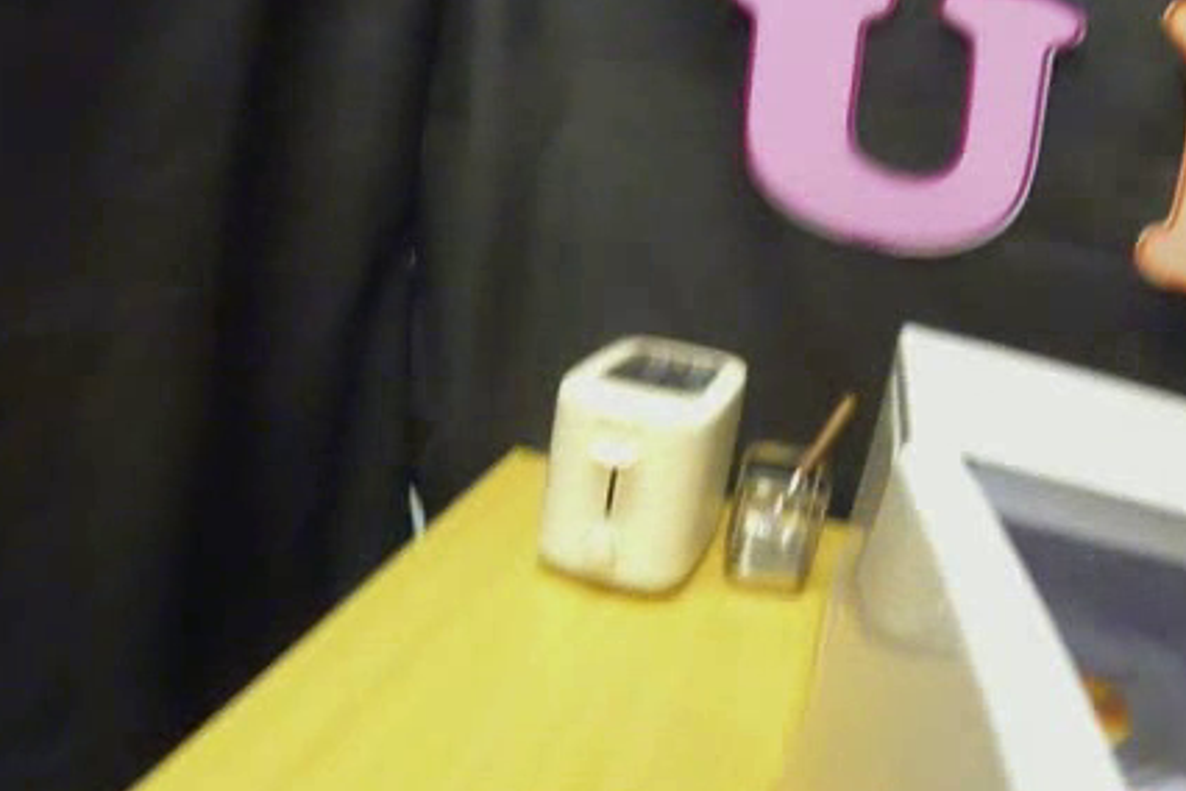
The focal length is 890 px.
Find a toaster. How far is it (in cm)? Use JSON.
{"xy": [638, 458], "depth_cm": 62.7}
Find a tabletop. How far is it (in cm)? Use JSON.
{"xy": [457, 739], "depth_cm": 50.4}
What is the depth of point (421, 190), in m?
0.864
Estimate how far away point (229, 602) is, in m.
0.817
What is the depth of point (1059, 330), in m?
0.699
